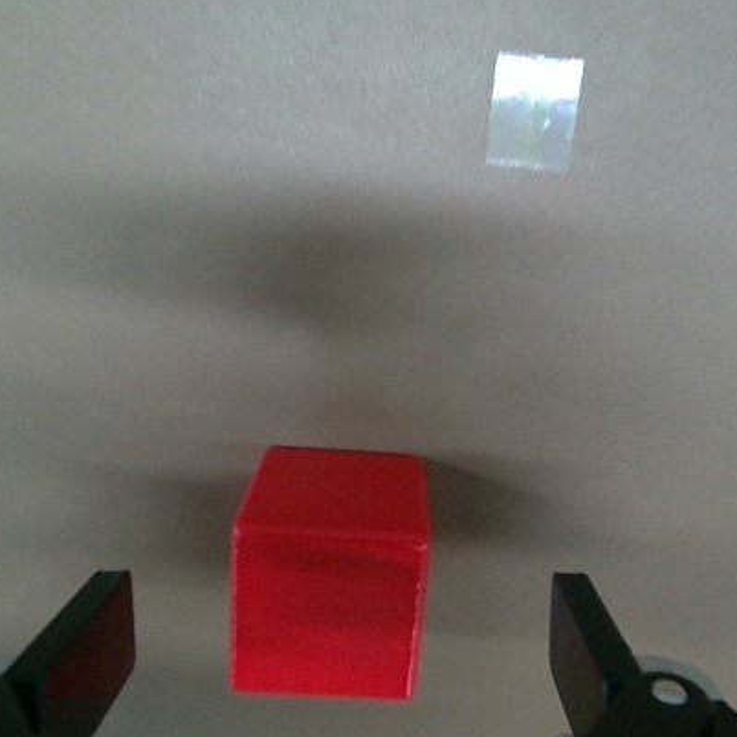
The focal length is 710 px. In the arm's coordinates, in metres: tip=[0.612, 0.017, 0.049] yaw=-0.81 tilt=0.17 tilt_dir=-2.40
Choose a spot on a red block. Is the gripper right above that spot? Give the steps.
Red block: at (332, 534)
Spot straight below the gripper: (347, 558)
Error right in the image: about -0.004 m
Error up in the image: about 0.006 m
Image right, in the arm's axes = (cos(yaw), sin(yaw)) = (cos(-0.81), sin(-0.81)) = (0.689, -0.724)
Image up, in the arm's axes = (-sin(yaw), cos(yaw)) = (0.724, 0.689)
Move = error right * image right + error up * image up = -0.004 * (0.689, -0.724) + 0.006 * (0.724, 0.689) = (0.002, 0.007) m
Target = tip + move = (0.612, 0.017) + (0.002, 0.007) = (0.614, 0.024) m
Length of the move = sqrt(0.002^2 + 0.007^2) = 0.007 m
Lined up (within 0.02 m)? 0.007 < 0.02, so yes
